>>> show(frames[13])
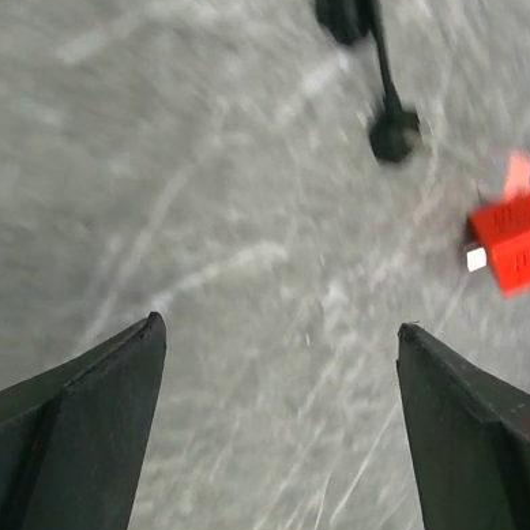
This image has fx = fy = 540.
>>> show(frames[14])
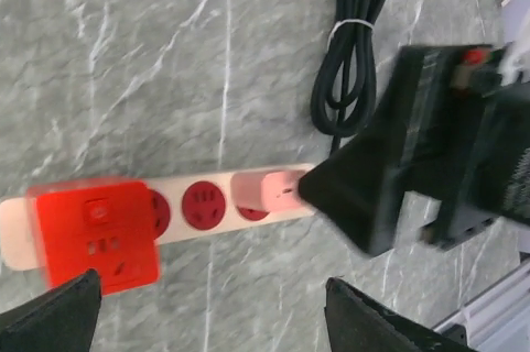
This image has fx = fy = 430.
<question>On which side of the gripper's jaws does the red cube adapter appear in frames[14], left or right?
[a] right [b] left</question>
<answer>[b] left</answer>
